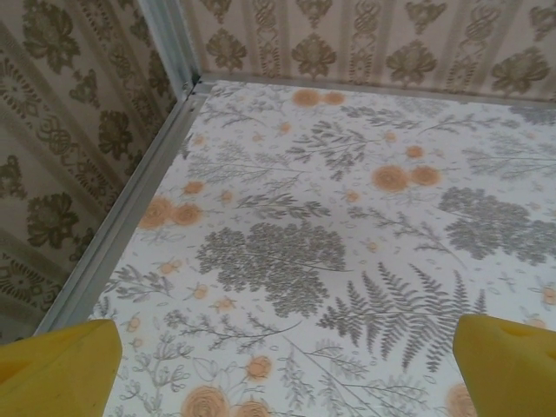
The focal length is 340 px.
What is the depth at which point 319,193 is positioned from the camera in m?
0.396

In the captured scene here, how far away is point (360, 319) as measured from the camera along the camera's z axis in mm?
312

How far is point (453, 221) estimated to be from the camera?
1.187 feet

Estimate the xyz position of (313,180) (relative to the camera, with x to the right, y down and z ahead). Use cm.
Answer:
(3.9, -3.5, 40.8)

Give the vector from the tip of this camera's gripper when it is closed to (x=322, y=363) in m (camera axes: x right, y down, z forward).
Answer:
(0.035, 0.100, 0.200)

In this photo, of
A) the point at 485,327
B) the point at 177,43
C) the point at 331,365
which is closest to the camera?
the point at 485,327

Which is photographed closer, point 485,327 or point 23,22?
point 485,327

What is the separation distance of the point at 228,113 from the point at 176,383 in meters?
0.351

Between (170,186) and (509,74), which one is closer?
(170,186)

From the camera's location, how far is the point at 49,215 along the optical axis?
0.378 m

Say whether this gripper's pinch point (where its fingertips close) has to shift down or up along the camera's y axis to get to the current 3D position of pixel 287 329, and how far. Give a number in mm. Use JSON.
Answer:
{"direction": "down", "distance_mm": 77}

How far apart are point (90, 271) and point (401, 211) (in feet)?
1.169

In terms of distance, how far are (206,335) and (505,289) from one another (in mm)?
284

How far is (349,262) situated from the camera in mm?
344

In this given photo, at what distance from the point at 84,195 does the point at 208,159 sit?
160 mm

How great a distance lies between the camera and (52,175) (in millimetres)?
374

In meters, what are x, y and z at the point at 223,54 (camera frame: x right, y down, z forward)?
(-0.093, -0.252, 0.548)

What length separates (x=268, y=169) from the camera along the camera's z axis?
422 millimetres

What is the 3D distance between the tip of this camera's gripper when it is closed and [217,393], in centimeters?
23.6

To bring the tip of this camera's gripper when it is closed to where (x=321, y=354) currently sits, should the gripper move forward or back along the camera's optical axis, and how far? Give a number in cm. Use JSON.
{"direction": "forward", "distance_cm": 20.4}

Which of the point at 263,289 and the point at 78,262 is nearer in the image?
the point at 263,289

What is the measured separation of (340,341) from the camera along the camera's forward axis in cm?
30.2

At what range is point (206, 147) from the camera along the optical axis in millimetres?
453

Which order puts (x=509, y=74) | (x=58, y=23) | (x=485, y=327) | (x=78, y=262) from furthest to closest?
(x=509, y=74) → (x=78, y=262) → (x=58, y=23) → (x=485, y=327)

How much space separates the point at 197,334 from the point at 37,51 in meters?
0.322

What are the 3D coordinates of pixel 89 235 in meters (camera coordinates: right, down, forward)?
(-0.250, 0.035, 0.438)

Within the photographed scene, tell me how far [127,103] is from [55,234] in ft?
0.663
